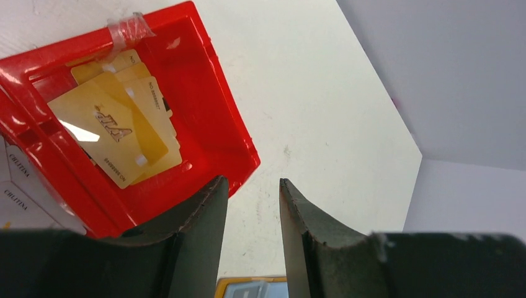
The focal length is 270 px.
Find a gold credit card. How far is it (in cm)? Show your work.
Location: (101, 117)
Opposite edges: (78, 86), (144, 171)
Apparent size = √((144 − 78)² + (171 − 86)²) = 108 px
Actual size ≈ 8.5 cm
Depth = focal length × actual size ÷ apparent size = 270 × 8.5 ÷ 108 = 21.2 cm
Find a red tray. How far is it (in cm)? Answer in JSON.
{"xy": [112, 208], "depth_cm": 16.2}
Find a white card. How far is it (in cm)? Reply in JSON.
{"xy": [24, 178], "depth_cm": 18.7}
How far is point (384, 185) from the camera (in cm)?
66.4
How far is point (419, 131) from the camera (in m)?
0.727
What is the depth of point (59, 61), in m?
0.135
